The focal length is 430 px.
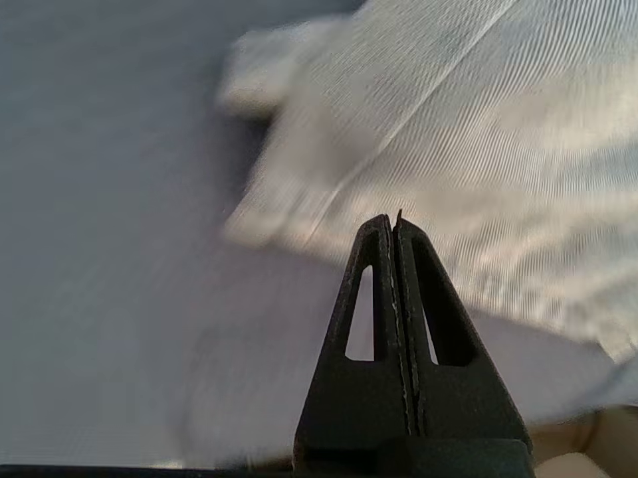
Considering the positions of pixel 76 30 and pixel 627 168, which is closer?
pixel 76 30

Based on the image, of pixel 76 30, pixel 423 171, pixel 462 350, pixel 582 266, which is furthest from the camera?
pixel 582 266

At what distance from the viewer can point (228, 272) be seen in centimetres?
15.5

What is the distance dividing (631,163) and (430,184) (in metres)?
0.101

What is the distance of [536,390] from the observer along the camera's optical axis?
0.262 meters

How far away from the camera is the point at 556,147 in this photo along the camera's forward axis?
166 millimetres

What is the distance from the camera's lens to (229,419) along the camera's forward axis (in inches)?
7.27

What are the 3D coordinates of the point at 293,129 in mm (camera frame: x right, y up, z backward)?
(-8, 35, -138)

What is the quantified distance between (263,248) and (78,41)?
0.080m

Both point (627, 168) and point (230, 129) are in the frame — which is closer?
point (230, 129)

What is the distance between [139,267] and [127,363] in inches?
1.48

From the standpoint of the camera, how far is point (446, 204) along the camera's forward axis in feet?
0.552

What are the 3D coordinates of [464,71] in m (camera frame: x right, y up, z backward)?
(0.048, 0.055, -0.140)

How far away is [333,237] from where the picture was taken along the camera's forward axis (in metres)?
0.159

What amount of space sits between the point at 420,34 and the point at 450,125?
32 mm

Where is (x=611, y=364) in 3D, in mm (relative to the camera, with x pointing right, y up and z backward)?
(201, -86, -279)

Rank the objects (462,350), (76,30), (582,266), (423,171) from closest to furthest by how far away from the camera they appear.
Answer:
(462,350) < (76,30) < (423,171) < (582,266)

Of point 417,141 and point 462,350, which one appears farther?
point 417,141

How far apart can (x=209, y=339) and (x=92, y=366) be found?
38 millimetres

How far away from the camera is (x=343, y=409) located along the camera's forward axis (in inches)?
2.85

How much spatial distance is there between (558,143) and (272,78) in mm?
116

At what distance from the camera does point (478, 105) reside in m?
0.147

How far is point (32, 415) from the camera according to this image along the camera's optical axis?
0.501 feet
